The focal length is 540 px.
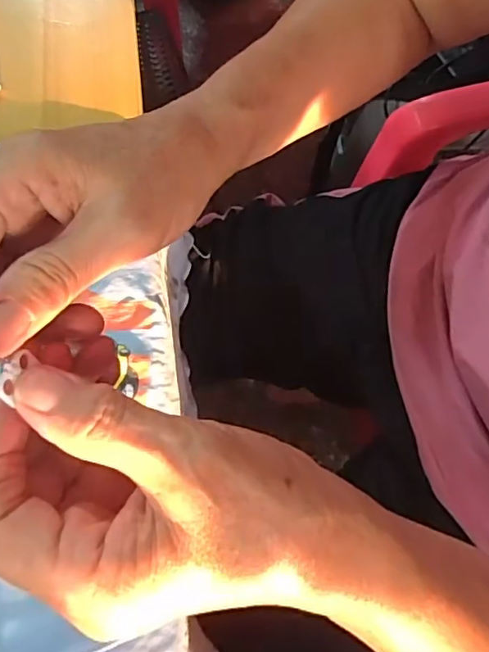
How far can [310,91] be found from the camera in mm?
267

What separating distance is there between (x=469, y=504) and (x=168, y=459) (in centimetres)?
27.7

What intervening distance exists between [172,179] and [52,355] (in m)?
0.08

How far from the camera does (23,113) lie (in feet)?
1.22

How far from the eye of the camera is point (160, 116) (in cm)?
20.6

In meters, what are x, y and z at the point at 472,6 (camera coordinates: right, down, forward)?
(0.132, -0.182, 0.284)

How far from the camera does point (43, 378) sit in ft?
0.63

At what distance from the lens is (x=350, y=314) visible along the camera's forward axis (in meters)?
0.49

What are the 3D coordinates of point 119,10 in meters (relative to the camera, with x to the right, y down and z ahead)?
(-0.104, -0.260, 0.398)

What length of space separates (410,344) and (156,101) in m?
0.41

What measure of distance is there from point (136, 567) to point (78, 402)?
5.0 cm

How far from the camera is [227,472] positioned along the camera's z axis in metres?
0.18

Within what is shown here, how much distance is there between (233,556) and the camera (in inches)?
7.35

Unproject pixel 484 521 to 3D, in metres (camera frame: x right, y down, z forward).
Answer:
(0.146, 0.112, 0.383)

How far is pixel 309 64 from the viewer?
259mm

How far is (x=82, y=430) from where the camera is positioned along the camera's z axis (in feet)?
0.60

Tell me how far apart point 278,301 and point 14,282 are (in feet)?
1.06
